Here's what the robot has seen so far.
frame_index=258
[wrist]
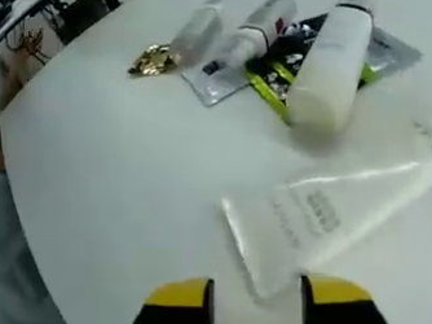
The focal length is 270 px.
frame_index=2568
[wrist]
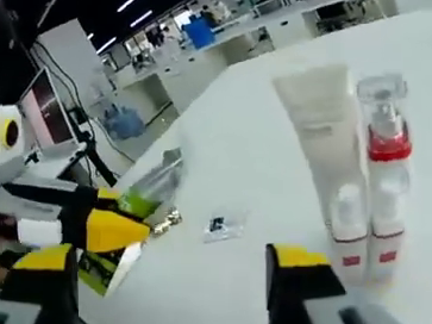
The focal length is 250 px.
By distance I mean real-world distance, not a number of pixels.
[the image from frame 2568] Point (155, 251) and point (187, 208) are 3.7in apart.
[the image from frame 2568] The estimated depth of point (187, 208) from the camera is 16.8in.
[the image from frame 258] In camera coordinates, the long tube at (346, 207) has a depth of 5.6in.
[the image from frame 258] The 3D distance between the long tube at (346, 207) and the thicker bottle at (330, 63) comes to 3.6in.
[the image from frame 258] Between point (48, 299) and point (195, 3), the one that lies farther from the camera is point (195, 3).
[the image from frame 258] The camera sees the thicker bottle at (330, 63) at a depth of 6.2in.
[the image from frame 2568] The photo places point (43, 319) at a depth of 2.1in.
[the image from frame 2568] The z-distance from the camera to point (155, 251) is 14.4in.
